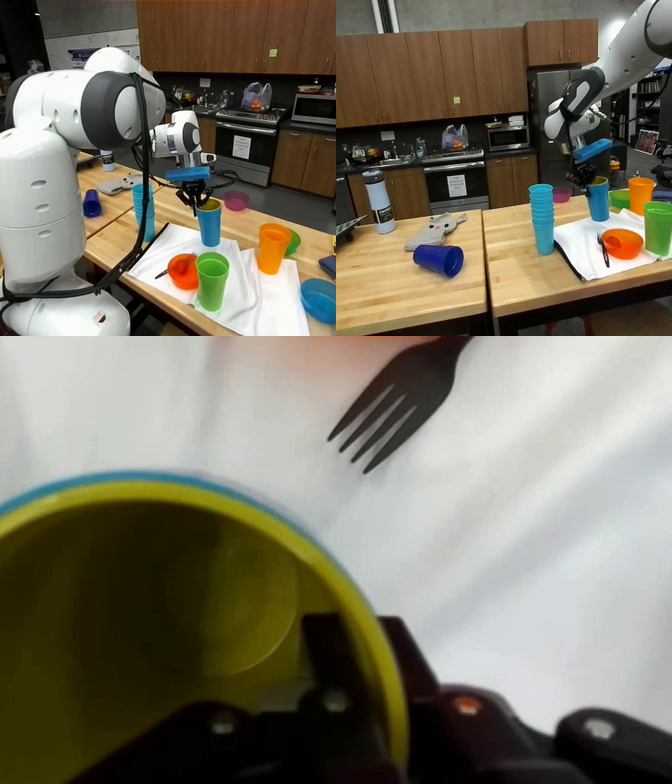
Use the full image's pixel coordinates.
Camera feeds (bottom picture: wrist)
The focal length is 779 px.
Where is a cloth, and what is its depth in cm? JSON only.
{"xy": [548, 526], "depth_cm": 29.4}
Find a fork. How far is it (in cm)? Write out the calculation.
Pixel: (411, 386)
Edges: (410, 347), (452, 388)
Apparent span = √((452 − 410)² + (388 − 347)²) = 59 px
Real span ≈ 2.2 cm
Depth = focal length × real span ÷ apparent span = 779 × 2.2 ÷ 59 = 29.0 cm
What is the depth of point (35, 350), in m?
0.319
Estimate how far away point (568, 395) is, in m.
0.286
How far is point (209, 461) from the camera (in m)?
0.314
